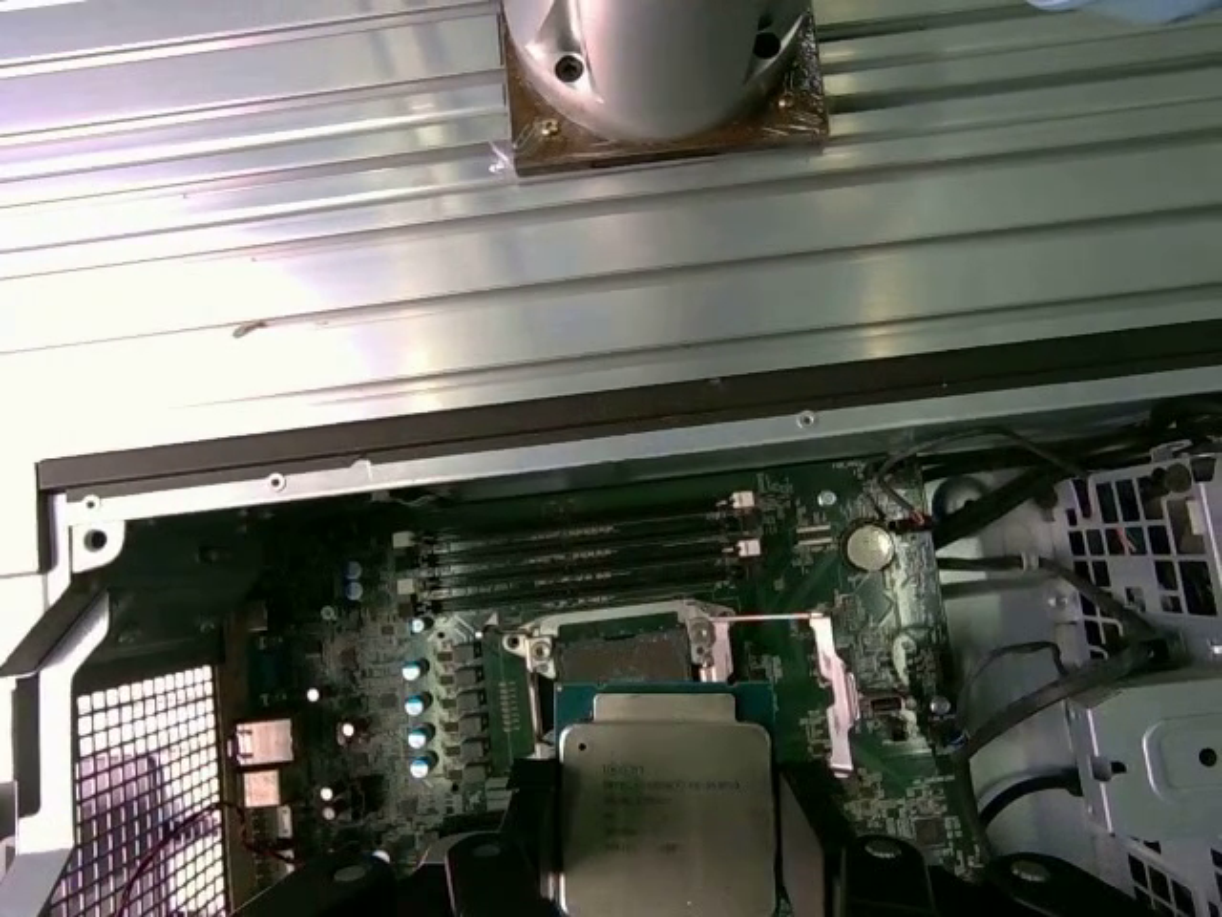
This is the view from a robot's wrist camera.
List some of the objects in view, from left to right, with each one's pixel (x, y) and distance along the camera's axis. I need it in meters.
1. green computer motherboard: [382, 642], 0.337 m
2. metal CPU socket: [667, 799], 0.144 m
3. black cable: [961, 767], 0.315 m
4. black cable: [1068, 780], 0.327 m
5. black cable: [1127, 661], 0.256 m
6. black cable: [1135, 623], 0.289 m
7. black cable: [1137, 449], 0.300 m
8. black cable: [1192, 423], 0.279 m

